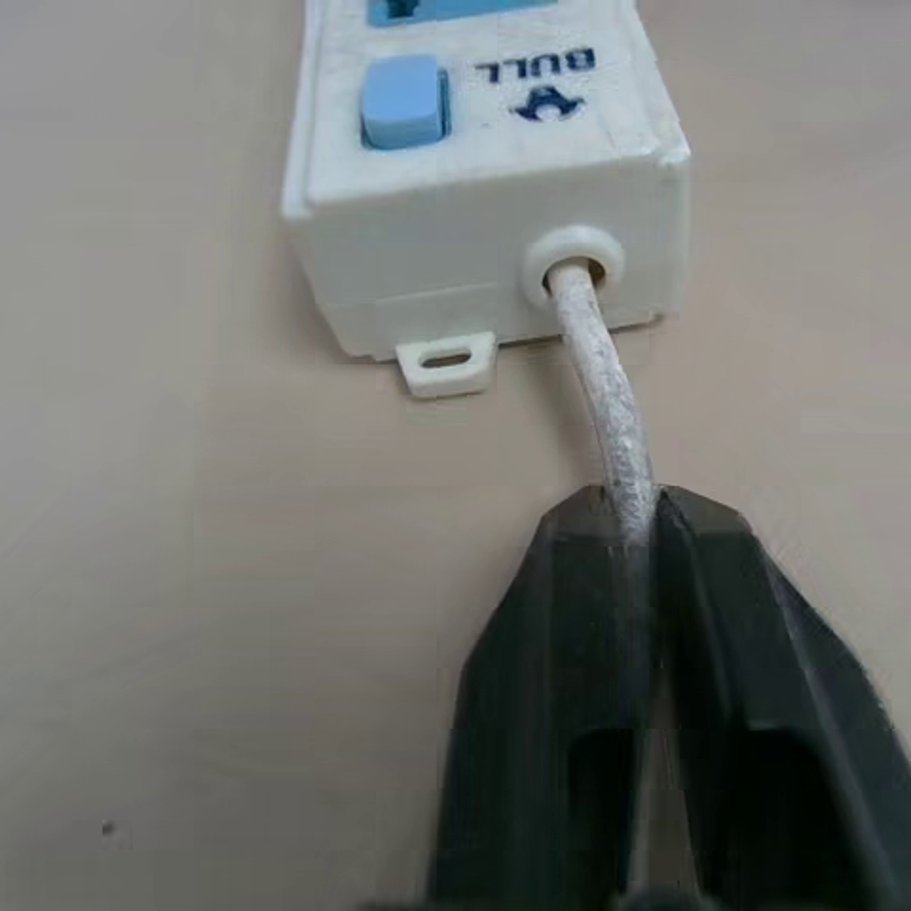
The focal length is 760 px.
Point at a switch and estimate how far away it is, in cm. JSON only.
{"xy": [403, 105], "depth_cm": 10.8}
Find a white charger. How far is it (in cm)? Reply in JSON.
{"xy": [484, 143], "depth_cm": 10.8}
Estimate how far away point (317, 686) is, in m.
0.102
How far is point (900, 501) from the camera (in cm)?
11.3
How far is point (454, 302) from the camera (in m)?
0.118
